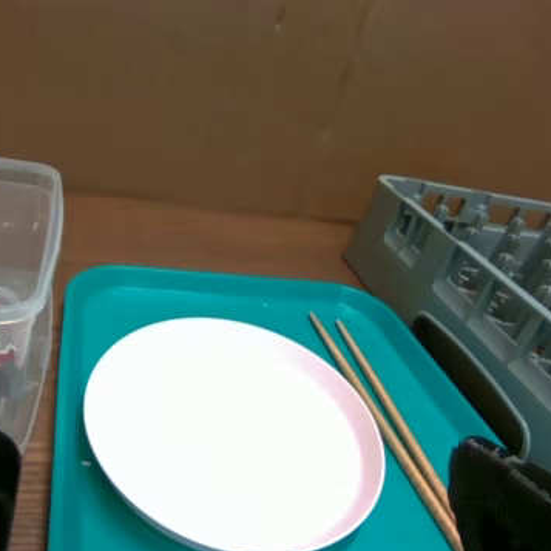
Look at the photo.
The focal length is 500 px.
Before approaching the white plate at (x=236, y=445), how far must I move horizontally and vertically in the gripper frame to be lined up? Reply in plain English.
The in-plane displacement from the gripper axis to the white plate at (x=236, y=445) amounts to 1.5cm right and 15.7cm down.
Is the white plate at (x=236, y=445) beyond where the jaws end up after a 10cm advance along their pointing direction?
yes
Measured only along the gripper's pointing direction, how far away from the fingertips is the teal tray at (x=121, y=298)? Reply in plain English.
The forward offset of the teal tray from the gripper's fingertips along the gripper's axis is 30.1cm.
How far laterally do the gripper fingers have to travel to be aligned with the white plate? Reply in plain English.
The off-center distance of the white plate from the gripper centerline is 1.5cm right.
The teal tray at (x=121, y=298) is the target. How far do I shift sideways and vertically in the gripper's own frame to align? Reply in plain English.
The sideways and vertical offset from the gripper's axis to the teal tray at (x=121, y=298) is 7.7cm left and 12.8cm down.
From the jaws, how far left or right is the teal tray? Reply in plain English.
In the left-right direction, the teal tray is displaced from the claw by 7.7cm left.
